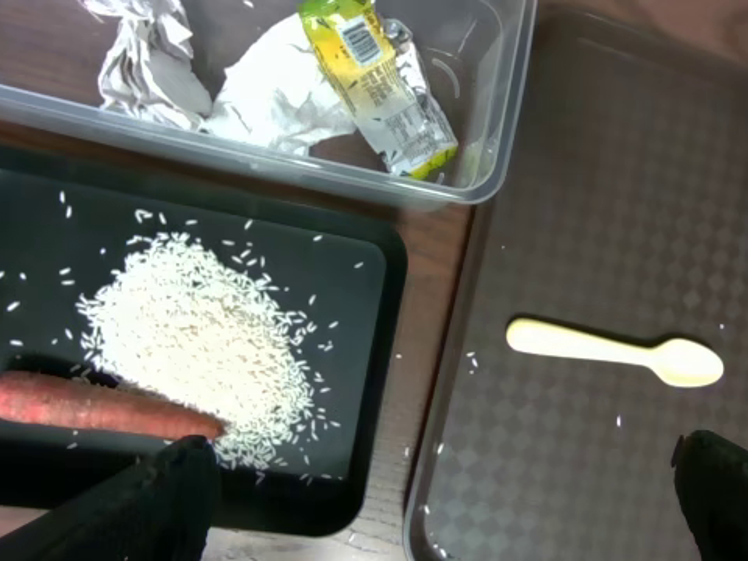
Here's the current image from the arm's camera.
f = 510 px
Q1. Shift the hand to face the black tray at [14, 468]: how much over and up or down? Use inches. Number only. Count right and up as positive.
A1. [-10.0, -6.2]

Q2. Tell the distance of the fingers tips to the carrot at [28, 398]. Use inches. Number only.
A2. 11.7

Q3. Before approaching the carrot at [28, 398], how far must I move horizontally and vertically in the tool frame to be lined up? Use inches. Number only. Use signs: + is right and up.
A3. [-9.1, -4.3]

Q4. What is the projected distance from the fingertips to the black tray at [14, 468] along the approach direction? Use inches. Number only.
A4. 5.7

